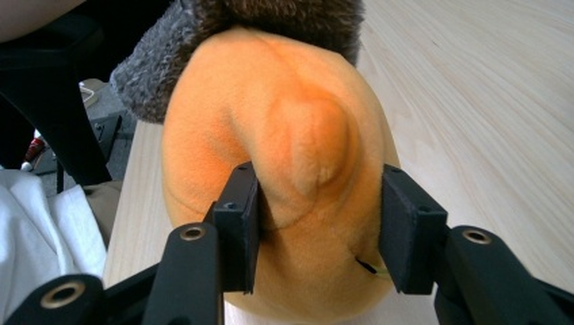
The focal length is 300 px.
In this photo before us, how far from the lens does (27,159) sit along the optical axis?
121.8cm

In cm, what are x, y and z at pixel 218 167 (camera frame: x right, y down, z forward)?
(-2.2, 0.2, 9.6)

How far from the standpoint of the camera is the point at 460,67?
31.1 cm

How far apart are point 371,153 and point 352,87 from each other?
22mm

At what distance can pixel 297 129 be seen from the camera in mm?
79

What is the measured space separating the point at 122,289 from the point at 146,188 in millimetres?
198

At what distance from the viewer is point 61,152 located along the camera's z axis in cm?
46.4

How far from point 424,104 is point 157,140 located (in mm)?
255

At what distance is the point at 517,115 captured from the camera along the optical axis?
0.255 m

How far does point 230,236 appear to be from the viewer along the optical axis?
72mm

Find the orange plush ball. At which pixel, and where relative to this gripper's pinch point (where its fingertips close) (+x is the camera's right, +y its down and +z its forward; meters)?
[283,136], offset (-0.010, -0.014, -0.031)

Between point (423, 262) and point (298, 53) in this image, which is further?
point (298, 53)

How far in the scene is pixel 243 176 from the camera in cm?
8.8

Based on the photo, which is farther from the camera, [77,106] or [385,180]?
[77,106]

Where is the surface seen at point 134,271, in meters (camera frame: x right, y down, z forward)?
(-0.101, 0.073, 0.195)

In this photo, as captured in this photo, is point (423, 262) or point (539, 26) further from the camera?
point (539, 26)

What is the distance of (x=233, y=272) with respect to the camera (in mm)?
75

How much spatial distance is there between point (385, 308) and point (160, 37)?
185 millimetres
